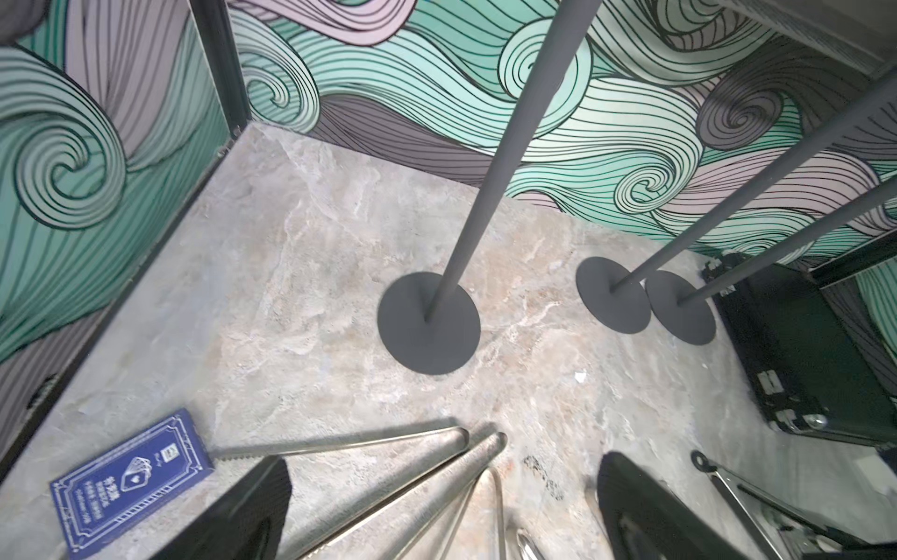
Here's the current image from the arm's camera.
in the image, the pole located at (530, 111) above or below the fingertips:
above
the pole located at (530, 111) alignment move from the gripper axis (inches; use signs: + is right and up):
(2, 4)
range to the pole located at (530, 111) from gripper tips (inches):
8
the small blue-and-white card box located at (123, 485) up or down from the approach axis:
down
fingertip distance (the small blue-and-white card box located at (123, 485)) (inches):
13
